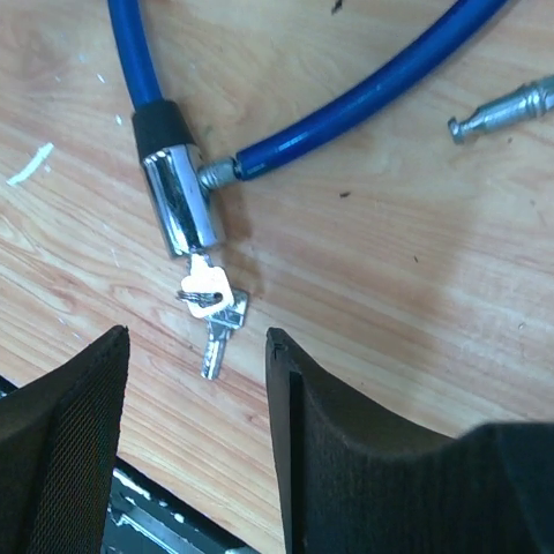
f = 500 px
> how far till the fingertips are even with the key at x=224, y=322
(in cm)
Around 3.5 cm.
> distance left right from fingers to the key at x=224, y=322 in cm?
Right by 0.8 cm.
